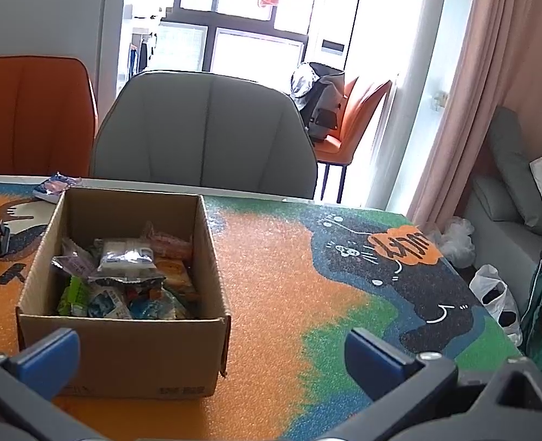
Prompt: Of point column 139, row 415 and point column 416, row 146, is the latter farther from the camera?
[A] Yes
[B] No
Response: A

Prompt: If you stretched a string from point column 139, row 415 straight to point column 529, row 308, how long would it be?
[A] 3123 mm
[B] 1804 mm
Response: B

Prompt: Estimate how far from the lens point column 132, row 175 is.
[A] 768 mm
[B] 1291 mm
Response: A

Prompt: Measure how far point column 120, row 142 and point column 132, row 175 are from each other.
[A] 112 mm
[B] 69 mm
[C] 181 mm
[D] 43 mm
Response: B

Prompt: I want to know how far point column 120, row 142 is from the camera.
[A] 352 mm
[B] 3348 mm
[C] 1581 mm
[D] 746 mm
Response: D

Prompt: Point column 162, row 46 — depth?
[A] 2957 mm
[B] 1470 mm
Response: A

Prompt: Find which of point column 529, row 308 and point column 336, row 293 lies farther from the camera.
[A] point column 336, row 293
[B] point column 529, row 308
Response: B

